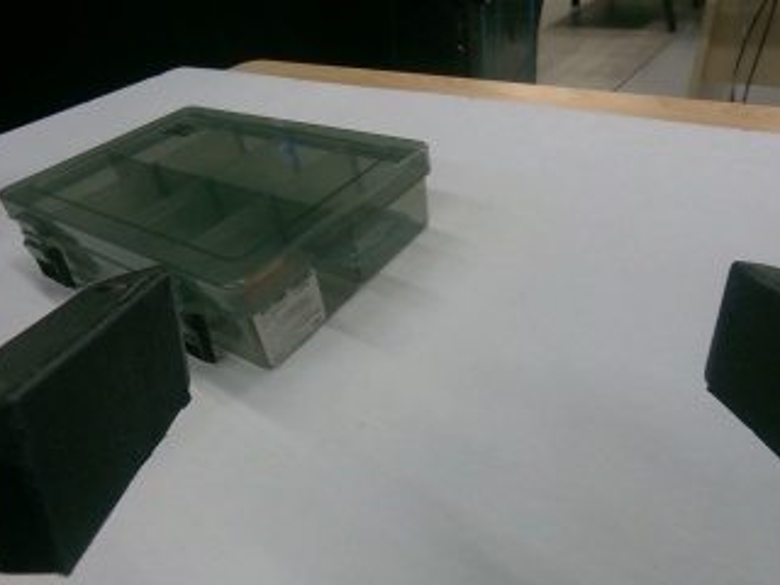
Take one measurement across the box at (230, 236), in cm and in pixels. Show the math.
Physical size ≈ 20.4 cm
Edges: (4, 202), (387, 261)
Size in the image = sqrt((387 - 4)^2 + (261 - 202)^2) = 388 px
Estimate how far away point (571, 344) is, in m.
0.213
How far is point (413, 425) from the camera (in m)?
0.191
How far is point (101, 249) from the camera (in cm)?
23.7
